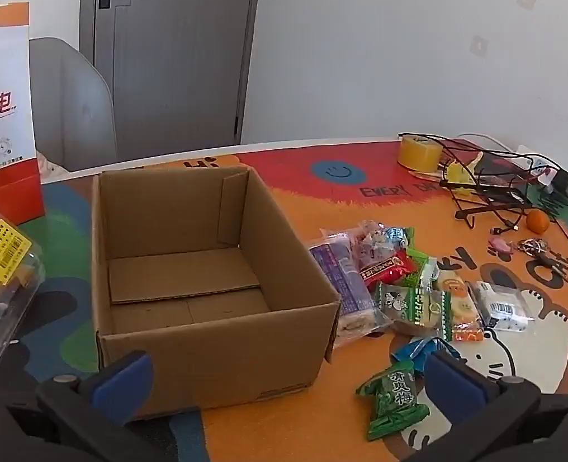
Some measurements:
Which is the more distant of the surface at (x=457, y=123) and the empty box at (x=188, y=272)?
The surface at (x=457, y=123) is further.
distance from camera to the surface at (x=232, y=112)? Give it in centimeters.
Around 220.7 centimeters.
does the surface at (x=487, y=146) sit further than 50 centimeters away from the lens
Yes.
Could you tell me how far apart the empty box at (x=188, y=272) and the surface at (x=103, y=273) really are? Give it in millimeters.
It's about 103 millimeters.
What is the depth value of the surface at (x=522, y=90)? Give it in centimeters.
Around 87.7 centimeters.
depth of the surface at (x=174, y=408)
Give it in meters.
That's 0.265 meters.
